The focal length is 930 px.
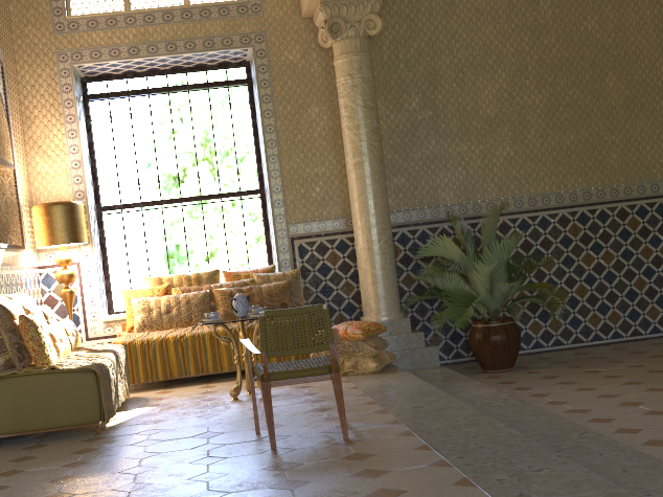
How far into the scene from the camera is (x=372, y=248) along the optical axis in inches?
544

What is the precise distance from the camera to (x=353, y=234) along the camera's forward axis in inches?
579

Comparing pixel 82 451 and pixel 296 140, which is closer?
pixel 82 451

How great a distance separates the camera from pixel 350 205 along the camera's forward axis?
1407 centimetres

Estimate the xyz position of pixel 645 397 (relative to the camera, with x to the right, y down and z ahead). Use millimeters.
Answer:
(3510, 1665, 10533)

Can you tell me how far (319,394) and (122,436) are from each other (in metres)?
2.44

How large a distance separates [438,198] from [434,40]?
252cm

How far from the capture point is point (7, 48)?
13.6 m

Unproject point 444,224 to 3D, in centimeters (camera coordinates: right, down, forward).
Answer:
(180, -38, 1491)

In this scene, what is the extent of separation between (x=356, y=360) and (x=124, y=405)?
3.06 m

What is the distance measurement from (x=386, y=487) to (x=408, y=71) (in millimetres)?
9622

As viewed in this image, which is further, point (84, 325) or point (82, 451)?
point (84, 325)

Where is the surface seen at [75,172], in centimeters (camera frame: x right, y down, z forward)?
(-395, -118, 1415)

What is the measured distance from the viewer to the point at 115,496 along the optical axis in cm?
690

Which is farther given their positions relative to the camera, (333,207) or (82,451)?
(333,207)

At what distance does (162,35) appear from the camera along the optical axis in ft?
47.2

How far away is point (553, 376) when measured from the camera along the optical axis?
12.7 metres

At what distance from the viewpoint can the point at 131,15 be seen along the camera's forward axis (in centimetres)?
1431

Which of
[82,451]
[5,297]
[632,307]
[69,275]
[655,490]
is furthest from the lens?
[632,307]

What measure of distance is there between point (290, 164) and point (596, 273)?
5.27 meters

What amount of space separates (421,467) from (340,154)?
8.48m

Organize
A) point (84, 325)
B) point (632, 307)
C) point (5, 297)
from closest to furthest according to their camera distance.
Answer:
point (5, 297) → point (84, 325) → point (632, 307)

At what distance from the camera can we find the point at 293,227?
14586mm
